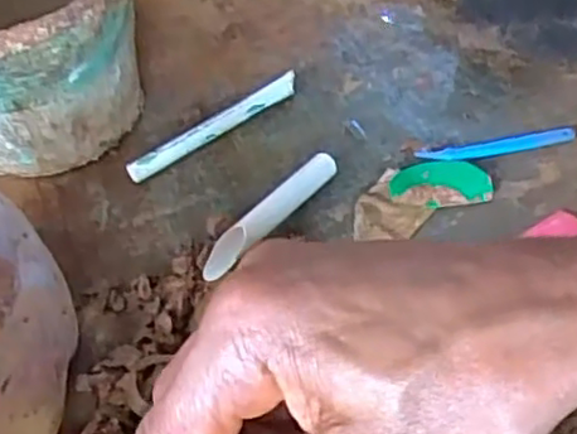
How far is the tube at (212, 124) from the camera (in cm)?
70.3
